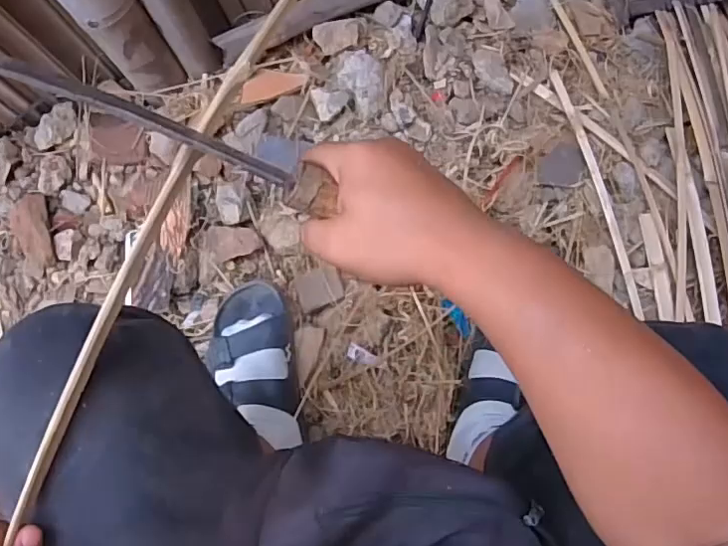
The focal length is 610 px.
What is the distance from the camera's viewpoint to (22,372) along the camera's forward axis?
0.337 metres

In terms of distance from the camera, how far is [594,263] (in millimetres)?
767

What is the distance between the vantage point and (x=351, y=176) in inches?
14.19

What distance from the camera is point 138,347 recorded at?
15.10 inches

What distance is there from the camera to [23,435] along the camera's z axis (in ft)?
1.063

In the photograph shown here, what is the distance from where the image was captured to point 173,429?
0.376m

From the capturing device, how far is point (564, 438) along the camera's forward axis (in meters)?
0.318

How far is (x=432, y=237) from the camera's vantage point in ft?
1.119

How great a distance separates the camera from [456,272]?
334mm
